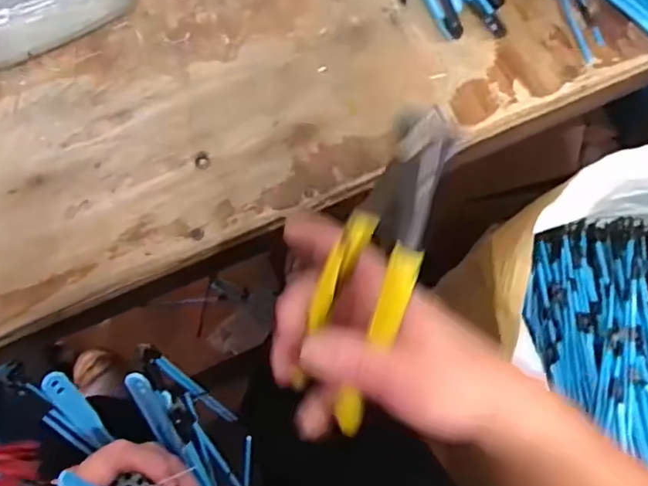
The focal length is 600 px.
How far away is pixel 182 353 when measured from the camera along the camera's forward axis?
4.037 feet

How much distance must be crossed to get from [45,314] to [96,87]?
0.162 metres

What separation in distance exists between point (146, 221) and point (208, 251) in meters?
0.046

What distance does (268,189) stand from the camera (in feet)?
1.288

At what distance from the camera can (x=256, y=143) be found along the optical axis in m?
0.401

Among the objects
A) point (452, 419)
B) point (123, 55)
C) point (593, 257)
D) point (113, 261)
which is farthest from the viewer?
point (593, 257)

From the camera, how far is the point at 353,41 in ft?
1.414

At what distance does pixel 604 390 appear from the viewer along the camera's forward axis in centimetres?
60.8

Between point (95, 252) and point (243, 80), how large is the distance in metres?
0.151

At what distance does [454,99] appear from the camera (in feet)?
1.329

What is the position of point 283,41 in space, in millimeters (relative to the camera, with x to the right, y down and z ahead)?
(-29, -144, 428)

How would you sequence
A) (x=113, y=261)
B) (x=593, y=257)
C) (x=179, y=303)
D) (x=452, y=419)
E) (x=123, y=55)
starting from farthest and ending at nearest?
(x=179, y=303) > (x=593, y=257) > (x=123, y=55) > (x=113, y=261) > (x=452, y=419)

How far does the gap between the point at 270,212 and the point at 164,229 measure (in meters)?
0.069

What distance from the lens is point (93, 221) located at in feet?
1.270

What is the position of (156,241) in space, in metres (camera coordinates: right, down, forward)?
(-0.106, -0.001, 0.382)

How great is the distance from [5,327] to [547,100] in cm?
38.3

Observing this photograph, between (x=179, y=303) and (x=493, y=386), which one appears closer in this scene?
(x=493, y=386)

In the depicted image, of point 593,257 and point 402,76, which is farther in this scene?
point 593,257

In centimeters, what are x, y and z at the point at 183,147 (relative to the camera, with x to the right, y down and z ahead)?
(-9.5, -6.5, 40.6)

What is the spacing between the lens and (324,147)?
0.401 meters

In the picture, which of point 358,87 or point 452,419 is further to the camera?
point 358,87

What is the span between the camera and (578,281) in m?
0.648
